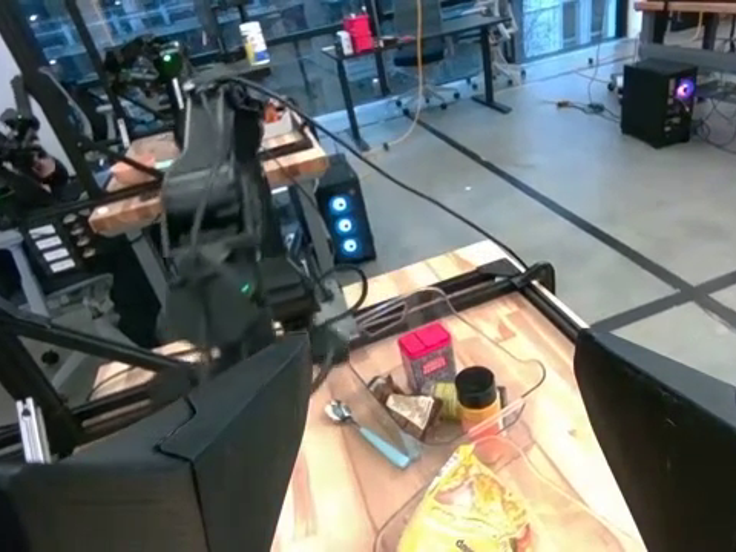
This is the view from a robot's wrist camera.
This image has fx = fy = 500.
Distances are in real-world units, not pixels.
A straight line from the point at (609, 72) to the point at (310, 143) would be 402 cm long.
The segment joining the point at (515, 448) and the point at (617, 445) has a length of 54 cm.
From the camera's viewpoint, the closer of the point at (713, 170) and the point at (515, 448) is the point at (515, 448).
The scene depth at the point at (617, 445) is 9 cm.
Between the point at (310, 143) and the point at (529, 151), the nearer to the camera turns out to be the point at (310, 143).
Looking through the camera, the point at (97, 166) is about 184 cm away.
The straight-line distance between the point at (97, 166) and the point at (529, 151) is 291 cm.
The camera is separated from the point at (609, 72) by 459 cm.
